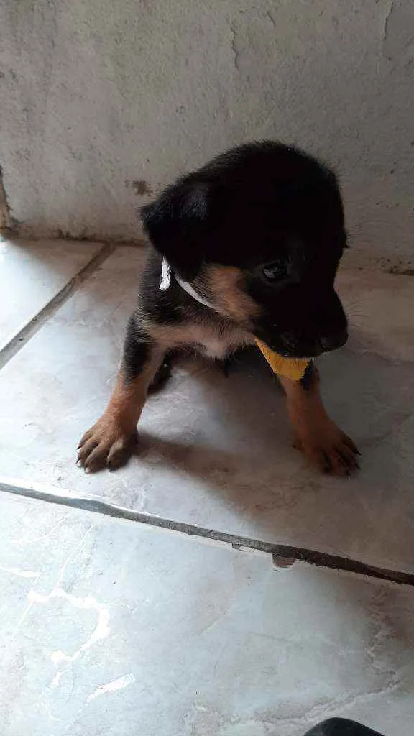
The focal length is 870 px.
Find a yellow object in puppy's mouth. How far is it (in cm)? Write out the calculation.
Pixel: (284, 363)
Edges: (256, 343), (303, 374)
Size in pixels = √((303 − 256)² + (374 − 343)²) = 56 px
Physical size ≈ 2.6 cm
Depth = focal length × physical size / size in pixels = 870 × 2.6 / 56 = 40.4 cm
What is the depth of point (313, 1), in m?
0.468
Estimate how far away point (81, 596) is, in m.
0.357
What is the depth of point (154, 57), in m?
0.513
